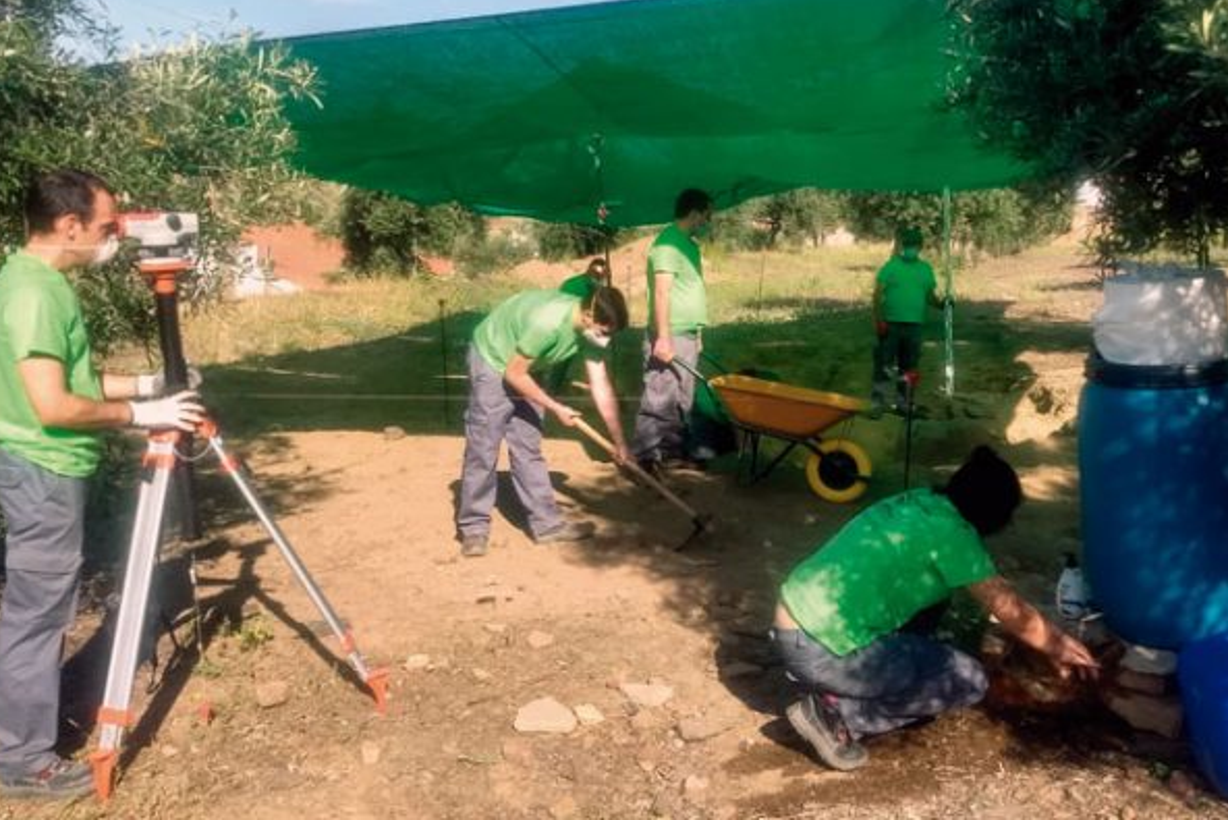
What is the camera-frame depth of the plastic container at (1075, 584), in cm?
415.2
